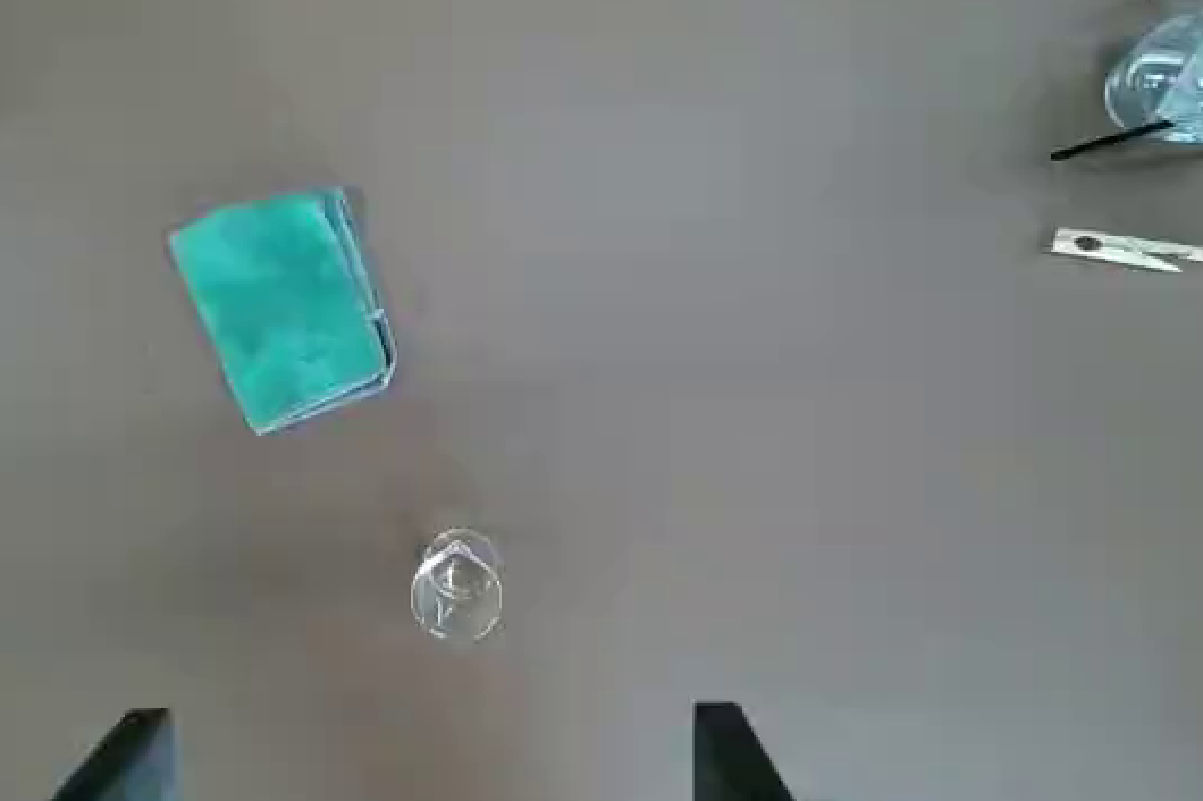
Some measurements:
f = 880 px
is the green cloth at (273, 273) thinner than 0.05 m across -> No.
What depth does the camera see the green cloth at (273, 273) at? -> The camera is 584 mm from the green cloth at (273, 273).
